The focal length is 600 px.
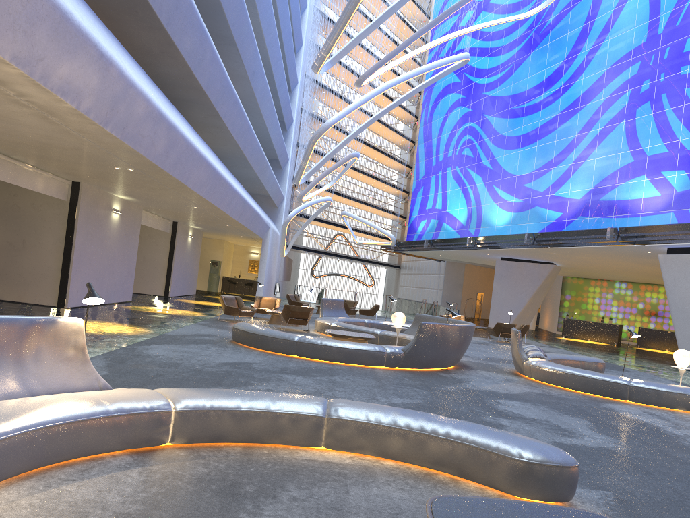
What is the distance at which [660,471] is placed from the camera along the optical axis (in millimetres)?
6181

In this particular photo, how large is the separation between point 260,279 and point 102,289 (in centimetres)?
1421

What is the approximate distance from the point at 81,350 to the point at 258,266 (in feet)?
128

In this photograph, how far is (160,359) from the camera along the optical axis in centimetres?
956

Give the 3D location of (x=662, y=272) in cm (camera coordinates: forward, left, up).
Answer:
(2150, -1144, 26)

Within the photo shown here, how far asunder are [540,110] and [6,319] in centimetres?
2895

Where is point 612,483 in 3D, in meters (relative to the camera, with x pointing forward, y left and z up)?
(5.53, -2.47, -1.89)

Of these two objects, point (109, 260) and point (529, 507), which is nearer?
point (529, 507)

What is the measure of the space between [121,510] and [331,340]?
26.4 feet

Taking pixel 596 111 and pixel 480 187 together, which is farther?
pixel 480 187

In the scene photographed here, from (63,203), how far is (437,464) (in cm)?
1438

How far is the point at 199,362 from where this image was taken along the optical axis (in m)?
9.67

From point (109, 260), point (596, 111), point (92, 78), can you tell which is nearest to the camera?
point (92, 78)

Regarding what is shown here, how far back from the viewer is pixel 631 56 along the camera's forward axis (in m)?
24.1

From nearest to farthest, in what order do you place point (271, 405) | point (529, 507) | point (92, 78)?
point (529, 507)
point (271, 405)
point (92, 78)

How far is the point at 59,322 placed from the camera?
4.96 metres

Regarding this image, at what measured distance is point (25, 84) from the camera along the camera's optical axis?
280 inches

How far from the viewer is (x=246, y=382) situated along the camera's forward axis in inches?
333

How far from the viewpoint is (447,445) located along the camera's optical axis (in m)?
5.08

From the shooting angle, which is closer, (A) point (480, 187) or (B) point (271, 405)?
(B) point (271, 405)

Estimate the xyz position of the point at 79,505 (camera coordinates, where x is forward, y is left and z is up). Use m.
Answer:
(3.68, 1.64, -1.39)

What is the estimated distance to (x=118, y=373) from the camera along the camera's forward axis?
7943mm

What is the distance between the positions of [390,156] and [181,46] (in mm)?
46146
